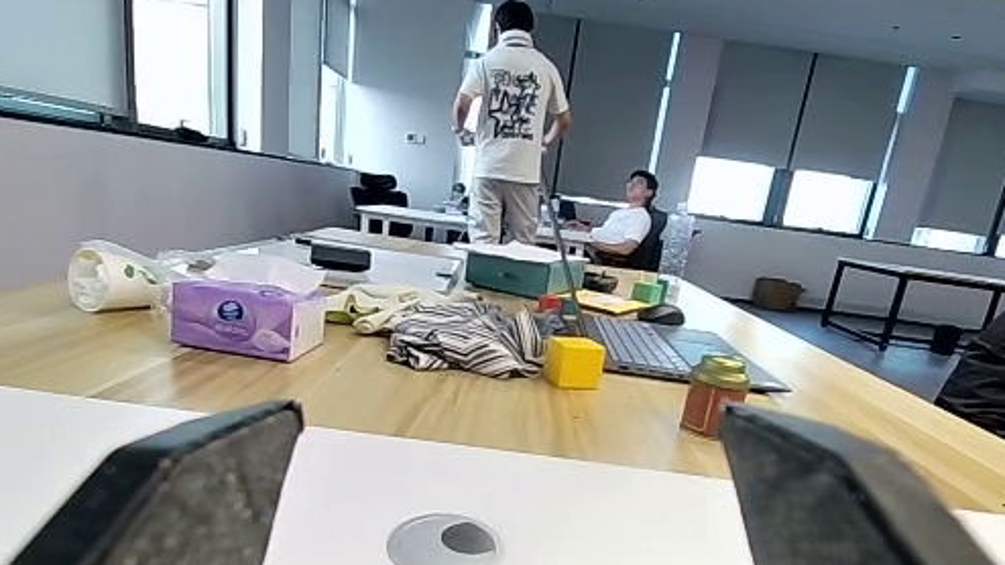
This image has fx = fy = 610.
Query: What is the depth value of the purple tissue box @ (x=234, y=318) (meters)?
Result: 0.558 meters
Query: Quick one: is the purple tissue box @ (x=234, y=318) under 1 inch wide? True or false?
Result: False
